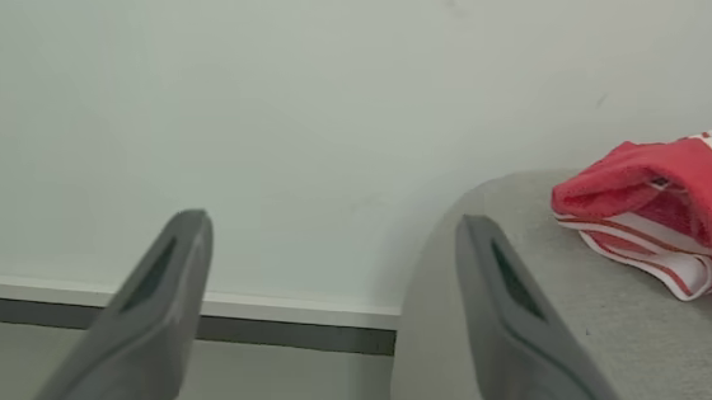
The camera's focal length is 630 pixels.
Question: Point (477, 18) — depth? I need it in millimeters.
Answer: 569 mm from the camera.

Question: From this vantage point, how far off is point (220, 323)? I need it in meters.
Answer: Somewhere near 0.747 m.

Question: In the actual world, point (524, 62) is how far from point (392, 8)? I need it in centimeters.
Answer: They're about 13.6 cm apart.

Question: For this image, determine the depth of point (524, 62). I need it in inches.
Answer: It's roughly 23.2 in from the lens.

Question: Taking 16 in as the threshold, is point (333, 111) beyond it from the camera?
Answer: Yes

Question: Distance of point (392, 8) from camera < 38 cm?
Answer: No

